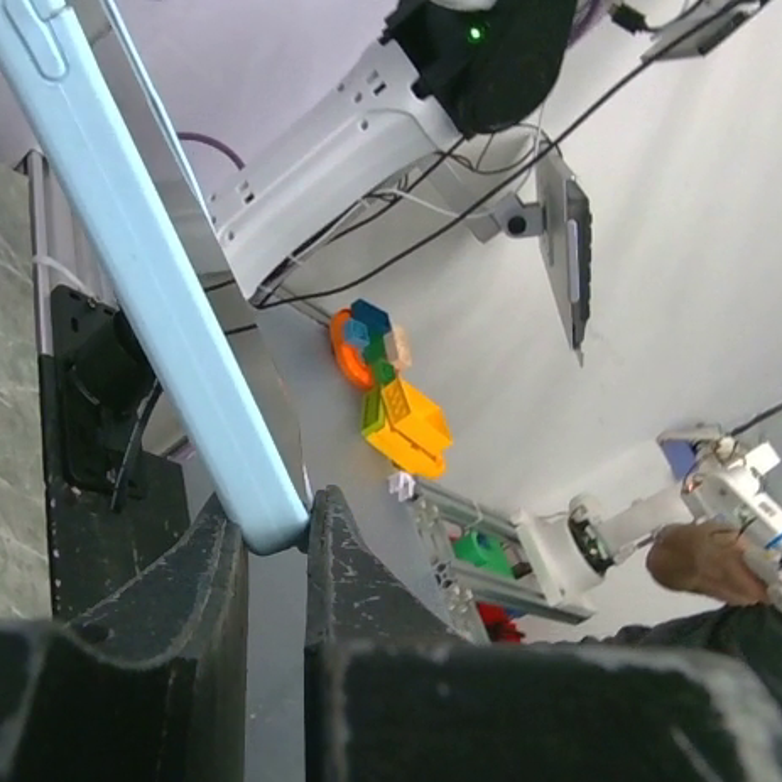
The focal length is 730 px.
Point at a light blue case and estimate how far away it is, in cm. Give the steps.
Location: (115, 220)
Endpoints: (114, 280), (181, 246)
Size in the image = sqrt((181 - 114)^2 + (280 - 246)^2) = 75 px
Real size: about 1.2 cm
Depth = focal length * real size / size in the image = 730 * 1.2 / 75 = 11.7 cm
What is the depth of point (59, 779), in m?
0.033
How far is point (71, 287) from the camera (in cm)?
64.1
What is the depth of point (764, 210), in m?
1.415
